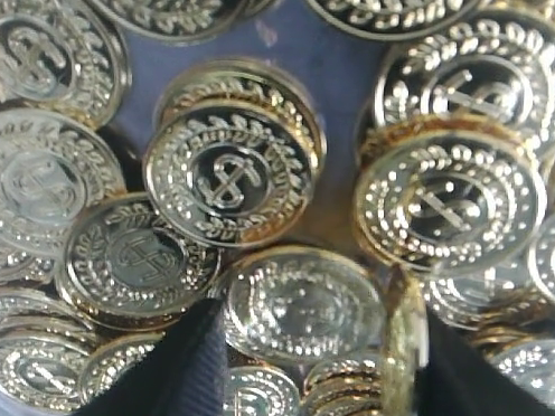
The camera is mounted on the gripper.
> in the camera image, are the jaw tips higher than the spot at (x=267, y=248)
no
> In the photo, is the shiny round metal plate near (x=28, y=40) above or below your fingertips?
above
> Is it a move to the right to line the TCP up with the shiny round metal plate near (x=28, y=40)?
no
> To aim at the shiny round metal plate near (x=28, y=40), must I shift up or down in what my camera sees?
up
